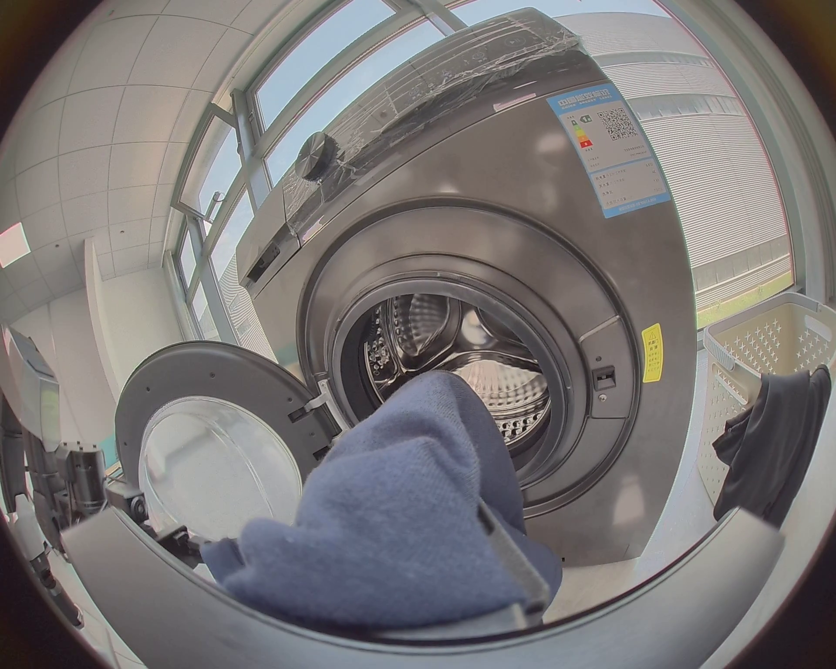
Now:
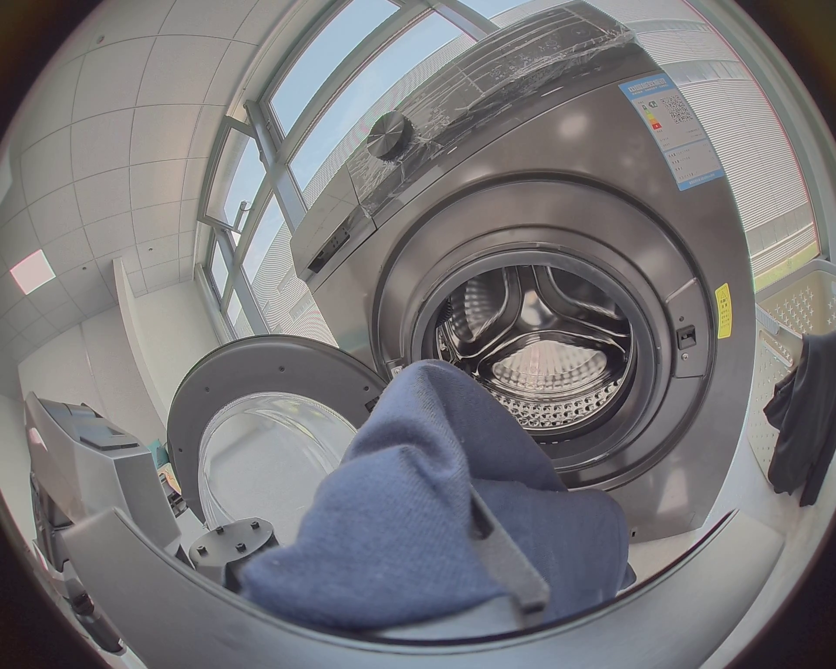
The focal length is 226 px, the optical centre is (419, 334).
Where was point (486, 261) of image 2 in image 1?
[392, 287]
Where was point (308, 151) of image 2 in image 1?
[284, 148]
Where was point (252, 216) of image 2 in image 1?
[224, 208]
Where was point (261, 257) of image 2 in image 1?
[229, 250]
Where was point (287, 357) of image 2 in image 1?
[217, 364]
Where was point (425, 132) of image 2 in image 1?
[343, 154]
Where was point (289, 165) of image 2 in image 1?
[265, 159]
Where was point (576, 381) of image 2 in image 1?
[510, 402]
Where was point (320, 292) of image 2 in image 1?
[258, 301]
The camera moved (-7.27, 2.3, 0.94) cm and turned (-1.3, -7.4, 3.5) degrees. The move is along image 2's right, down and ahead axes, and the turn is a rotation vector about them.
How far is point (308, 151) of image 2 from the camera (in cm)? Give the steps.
Same point in image 1: (284, 148)
Lens distortion: too large to triangulate
Depth: about 122.2 cm
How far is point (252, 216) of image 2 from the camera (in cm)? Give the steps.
Same point in image 1: (224, 208)
Lens distortion: too large to triangulate
Depth: about 169.4 cm
